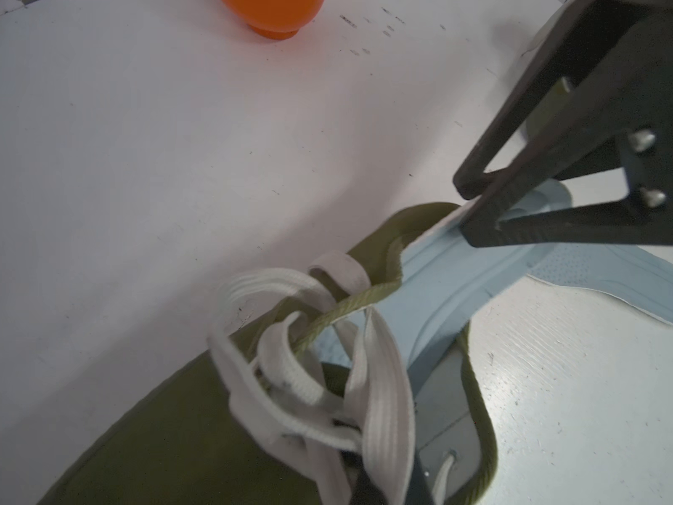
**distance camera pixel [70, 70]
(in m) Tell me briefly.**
Approximately 0.250 m.

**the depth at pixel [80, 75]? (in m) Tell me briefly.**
Estimated at 0.250 m.

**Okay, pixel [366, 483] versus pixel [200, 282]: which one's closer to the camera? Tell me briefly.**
Closer: pixel [366, 483]

